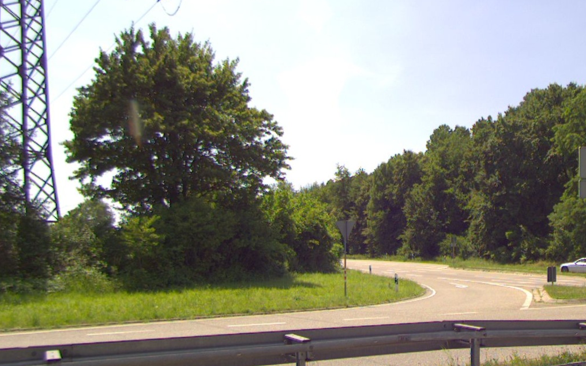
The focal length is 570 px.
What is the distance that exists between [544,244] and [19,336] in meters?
54.0

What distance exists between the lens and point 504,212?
210 ft

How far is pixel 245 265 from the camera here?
26.7m

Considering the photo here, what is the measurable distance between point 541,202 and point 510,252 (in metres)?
7.85

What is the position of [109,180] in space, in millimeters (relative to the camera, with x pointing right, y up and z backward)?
(-9874, 7, -33621)

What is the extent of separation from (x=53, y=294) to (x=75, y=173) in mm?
13468

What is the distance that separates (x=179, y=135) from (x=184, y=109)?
1156 millimetres

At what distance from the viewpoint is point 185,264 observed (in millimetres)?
23150

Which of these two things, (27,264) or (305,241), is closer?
(27,264)

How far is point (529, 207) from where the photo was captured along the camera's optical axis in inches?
2448

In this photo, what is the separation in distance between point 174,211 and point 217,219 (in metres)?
1.73

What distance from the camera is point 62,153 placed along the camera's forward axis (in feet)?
91.8

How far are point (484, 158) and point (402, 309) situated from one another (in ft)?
188

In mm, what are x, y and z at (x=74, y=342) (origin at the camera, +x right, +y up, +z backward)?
(-3796, -2735, -10599)

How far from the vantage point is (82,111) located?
26.6m

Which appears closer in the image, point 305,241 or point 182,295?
point 182,295

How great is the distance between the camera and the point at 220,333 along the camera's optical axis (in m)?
11.1

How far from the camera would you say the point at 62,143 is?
29661mm

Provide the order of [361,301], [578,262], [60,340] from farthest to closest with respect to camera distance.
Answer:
[578,262], [361,301], [60,340]

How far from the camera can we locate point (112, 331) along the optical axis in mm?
11976

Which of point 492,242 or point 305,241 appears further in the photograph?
point 492,242

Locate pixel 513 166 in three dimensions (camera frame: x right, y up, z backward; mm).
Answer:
(25804, 2001, -64017)

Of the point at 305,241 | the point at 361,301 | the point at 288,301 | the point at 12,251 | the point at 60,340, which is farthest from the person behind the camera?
the point at 305,241
